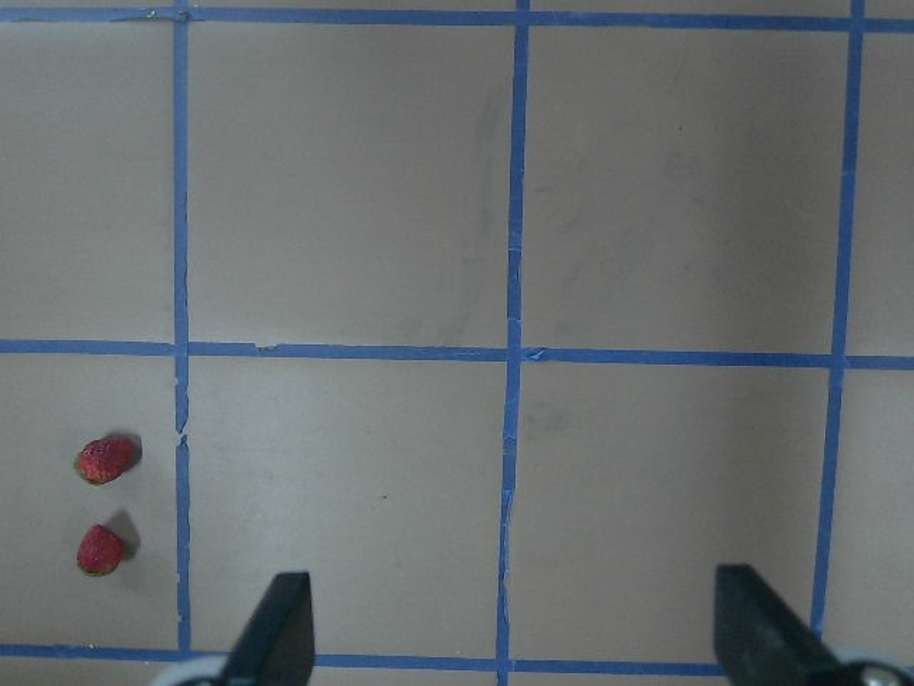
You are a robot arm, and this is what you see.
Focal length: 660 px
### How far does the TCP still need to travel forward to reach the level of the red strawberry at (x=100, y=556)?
around 0.295 metres

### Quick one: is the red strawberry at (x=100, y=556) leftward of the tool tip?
yes

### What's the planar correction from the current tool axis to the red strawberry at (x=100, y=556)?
left: 0.270 metres, down: 0.124 metres

